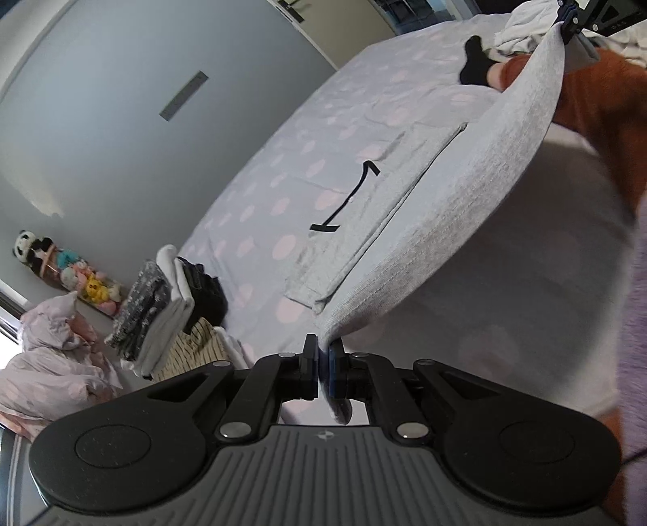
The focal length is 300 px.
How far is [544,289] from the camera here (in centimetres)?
26.0

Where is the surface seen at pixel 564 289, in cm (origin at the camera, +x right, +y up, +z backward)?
(25.3, -2.1, -24.3)

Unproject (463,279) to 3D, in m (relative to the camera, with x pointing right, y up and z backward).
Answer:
(0.168, -0.011, -0.337)

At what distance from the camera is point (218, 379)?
83 millimetres

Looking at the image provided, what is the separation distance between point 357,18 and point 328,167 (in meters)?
2.038

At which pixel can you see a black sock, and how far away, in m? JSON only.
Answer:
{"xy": [477, 60], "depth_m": 0.506}

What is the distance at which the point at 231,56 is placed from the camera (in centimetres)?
163.2

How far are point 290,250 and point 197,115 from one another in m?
1.699

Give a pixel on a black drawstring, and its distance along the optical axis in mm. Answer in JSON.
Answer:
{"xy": [347, 202], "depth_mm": 581}

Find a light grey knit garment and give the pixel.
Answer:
[437,211]

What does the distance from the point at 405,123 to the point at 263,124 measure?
1.619 meters

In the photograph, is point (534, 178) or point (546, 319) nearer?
point (546, 319)

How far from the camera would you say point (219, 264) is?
85.2cm

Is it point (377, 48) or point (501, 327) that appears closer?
point (501, 327)

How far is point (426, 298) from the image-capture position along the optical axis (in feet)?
1.173

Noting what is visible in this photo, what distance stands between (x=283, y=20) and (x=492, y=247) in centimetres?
227.0

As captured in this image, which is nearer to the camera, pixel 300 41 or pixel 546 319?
pixel 546 319

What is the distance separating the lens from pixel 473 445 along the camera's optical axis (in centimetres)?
5.0

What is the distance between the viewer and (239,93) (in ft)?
5.824

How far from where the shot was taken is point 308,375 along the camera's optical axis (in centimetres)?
10.1
